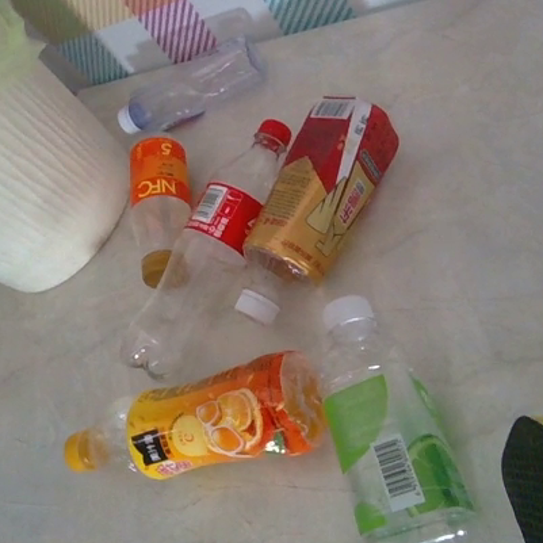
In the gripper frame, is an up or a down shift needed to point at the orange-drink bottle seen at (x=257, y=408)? Shift down.
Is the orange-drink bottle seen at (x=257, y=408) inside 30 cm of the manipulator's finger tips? yes
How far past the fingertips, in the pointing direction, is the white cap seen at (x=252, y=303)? 26 cm more.
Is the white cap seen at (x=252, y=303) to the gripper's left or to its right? Right, as far as I can tell.
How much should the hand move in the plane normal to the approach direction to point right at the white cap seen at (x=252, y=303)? Shift 1 cm right and 13 cm down.
